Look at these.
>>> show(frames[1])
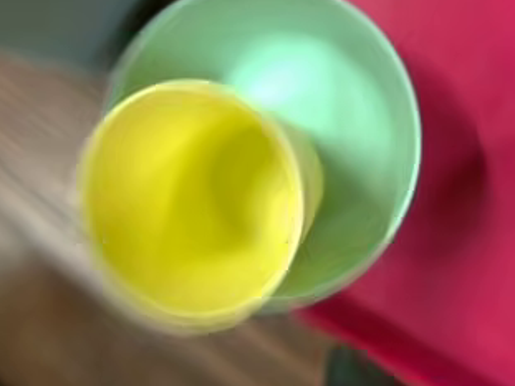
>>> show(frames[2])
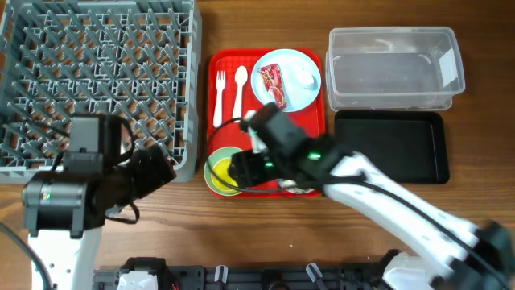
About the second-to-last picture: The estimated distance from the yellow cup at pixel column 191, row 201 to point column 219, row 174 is 2.0 cm.
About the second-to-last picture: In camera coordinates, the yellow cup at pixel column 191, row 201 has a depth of 23.2 cm.
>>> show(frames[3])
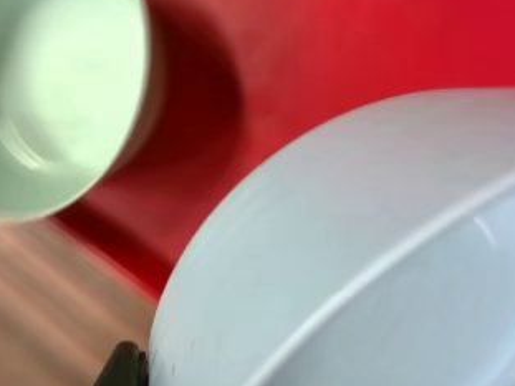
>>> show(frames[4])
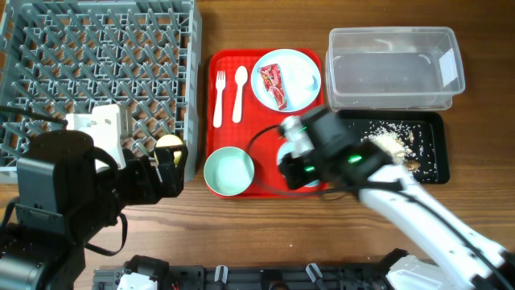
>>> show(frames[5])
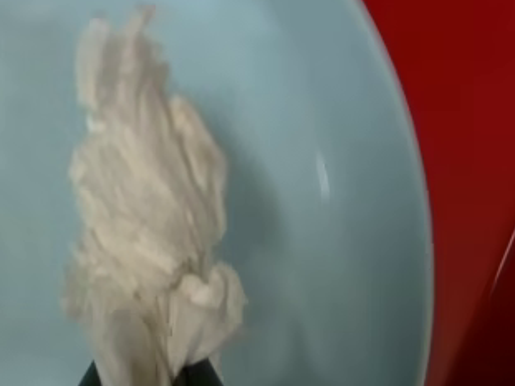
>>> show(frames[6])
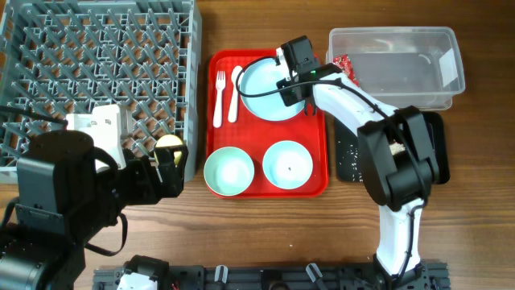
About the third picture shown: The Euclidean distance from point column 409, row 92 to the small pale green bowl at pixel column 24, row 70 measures 16.3 cm.
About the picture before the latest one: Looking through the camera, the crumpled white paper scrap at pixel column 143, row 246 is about 8.6 cm away.
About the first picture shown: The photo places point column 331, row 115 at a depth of 23.2 cm.
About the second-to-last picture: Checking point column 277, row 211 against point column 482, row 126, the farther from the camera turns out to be point column 482, row 126.
